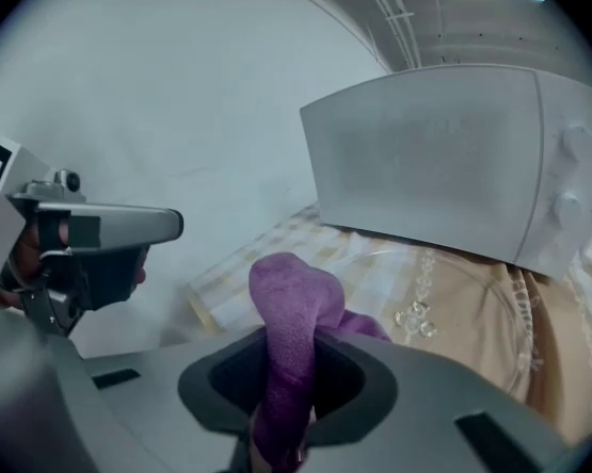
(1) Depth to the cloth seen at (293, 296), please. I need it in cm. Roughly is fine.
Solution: Looks like 10 centimetres.
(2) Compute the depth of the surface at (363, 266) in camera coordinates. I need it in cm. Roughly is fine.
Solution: Estimated at 23 centimetres.
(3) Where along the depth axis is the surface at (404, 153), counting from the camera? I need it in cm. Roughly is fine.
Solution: Around 19 centimetres.
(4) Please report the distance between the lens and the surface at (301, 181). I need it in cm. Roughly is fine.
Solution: The depth is 68 centimetres.
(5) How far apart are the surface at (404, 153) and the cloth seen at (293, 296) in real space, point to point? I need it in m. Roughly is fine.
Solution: Roughly 0.23 metres in a straight line.
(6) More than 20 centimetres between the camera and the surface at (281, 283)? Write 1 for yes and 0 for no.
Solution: 0
